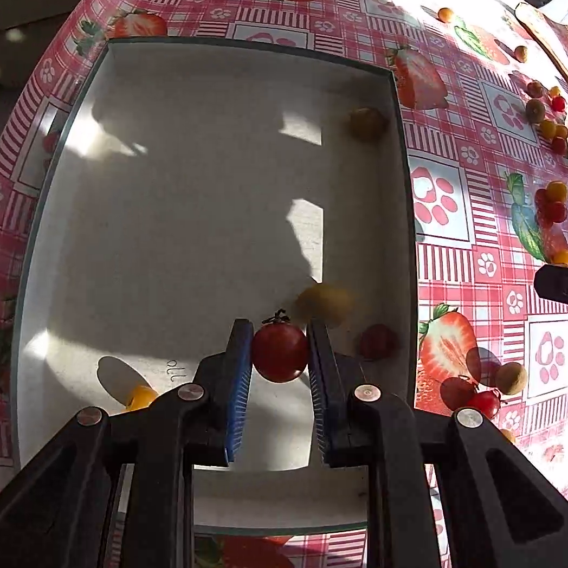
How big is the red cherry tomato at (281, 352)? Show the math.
Real size ≈ 2.2 cm
Opposite edges: (260, 328), (299, 374)
Size in the image = √((299 − 260)² + (374 − 328)²) = 60 px
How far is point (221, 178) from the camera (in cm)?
20.6
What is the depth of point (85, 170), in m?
0.19
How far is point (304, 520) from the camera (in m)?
0.14
